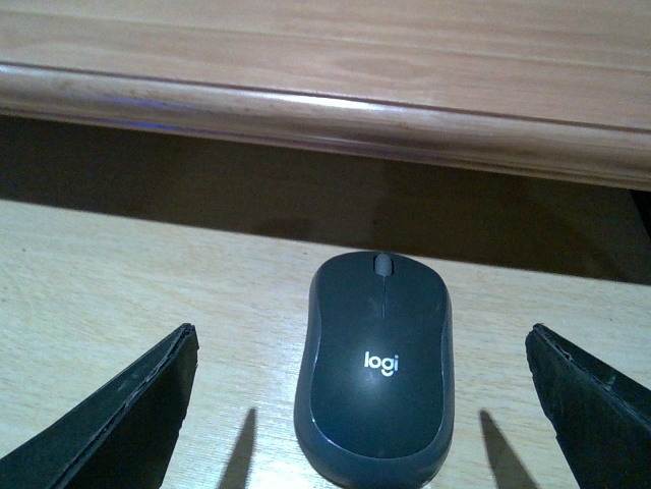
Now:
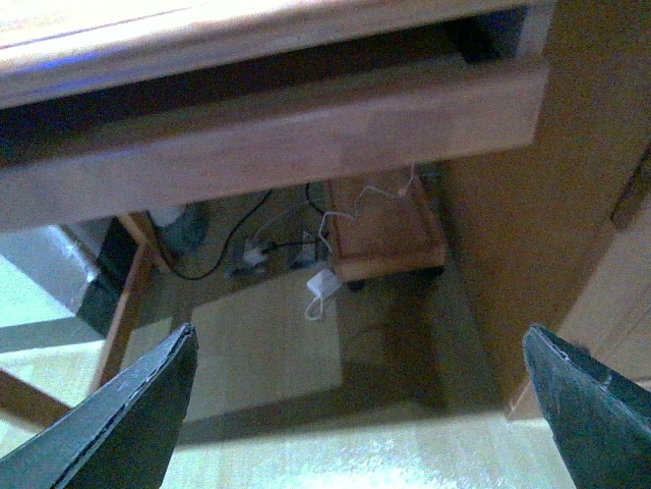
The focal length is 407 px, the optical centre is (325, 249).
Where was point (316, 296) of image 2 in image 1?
hidden
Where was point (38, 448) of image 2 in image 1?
on the gripper
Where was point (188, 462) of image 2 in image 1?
hidden
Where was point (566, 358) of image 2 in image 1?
on the gripper
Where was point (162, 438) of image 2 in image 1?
on the gripper
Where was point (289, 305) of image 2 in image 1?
hidden
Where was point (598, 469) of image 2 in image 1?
on the gripper
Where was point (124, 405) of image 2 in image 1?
on the gripper
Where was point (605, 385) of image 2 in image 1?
on the gripper
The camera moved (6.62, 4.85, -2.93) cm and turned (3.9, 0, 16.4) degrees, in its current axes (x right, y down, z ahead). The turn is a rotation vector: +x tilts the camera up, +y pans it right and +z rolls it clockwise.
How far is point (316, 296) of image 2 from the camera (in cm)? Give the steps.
Same point in image 1: hidden, so can't triangulate
Depth by eye ≈ 104.6 cm
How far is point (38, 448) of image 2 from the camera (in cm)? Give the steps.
Same point in image 1: it moves with the camera, so can't triangulate
Depth by eye ≈ 6.2 cm
